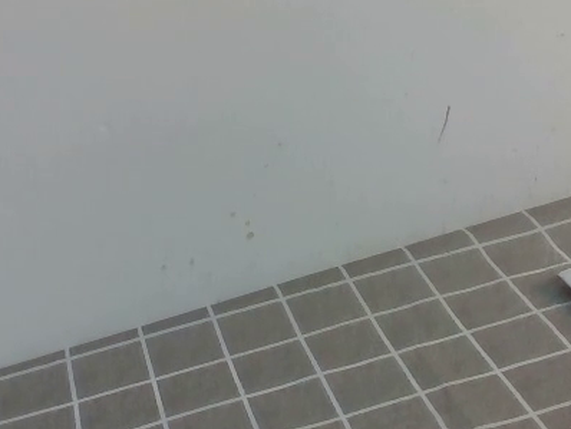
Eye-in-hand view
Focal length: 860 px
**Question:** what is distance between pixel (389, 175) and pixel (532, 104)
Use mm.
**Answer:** Somewhere around 113 millimetres.

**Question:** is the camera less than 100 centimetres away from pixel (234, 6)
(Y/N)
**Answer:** Y

